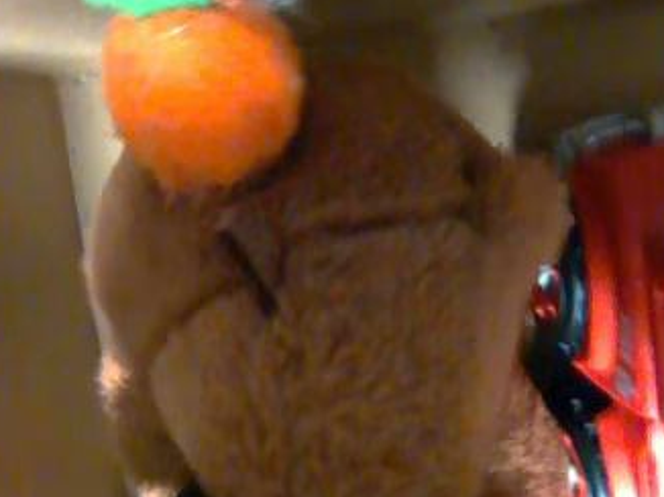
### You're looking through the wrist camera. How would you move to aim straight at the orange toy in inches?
left: 0.6 and up: 2.2

